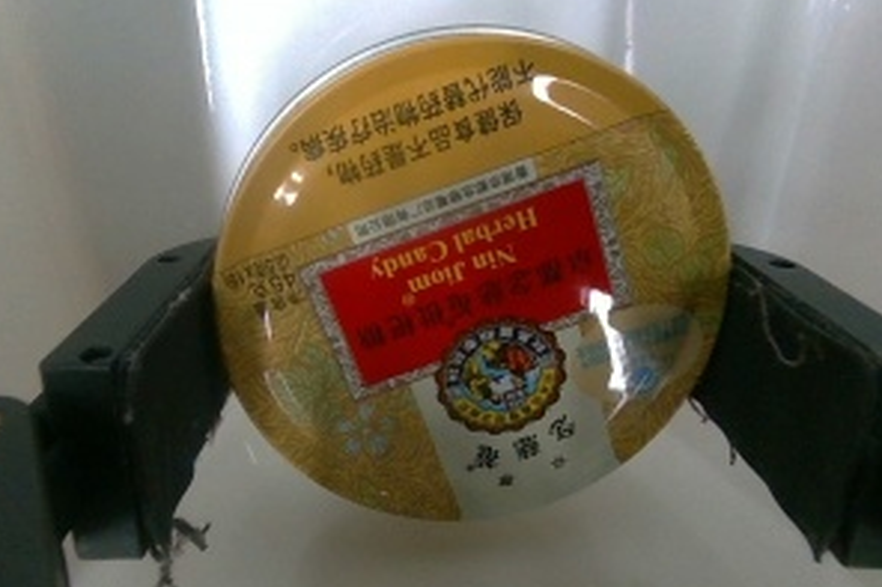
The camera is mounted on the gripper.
Actual length of the red label at (511, 263), please. I'd say 0.03 m.
Am I right that the round gold candy tin at (472, 257) is wider than 0.03 m? Yes or no? Yes.
Could a parallel gripper set to 0.031 m close around the red label at (511, 263)? Yes or no? Yes.
